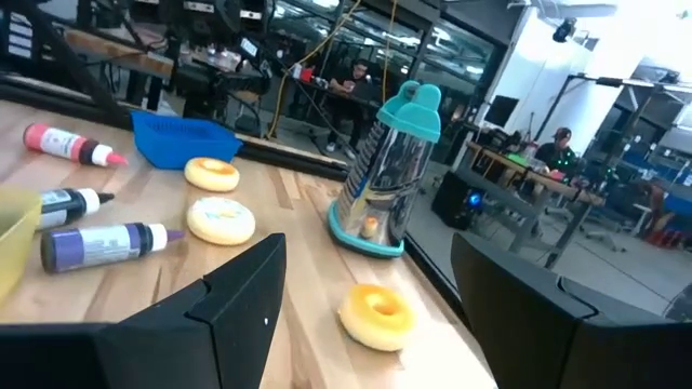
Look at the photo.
- How many centimetres is the purple bottle from the camera along each axis? The axes are x right, y up, z forward; give signed x, y, z.
= -22.2, -4.7, 29.5
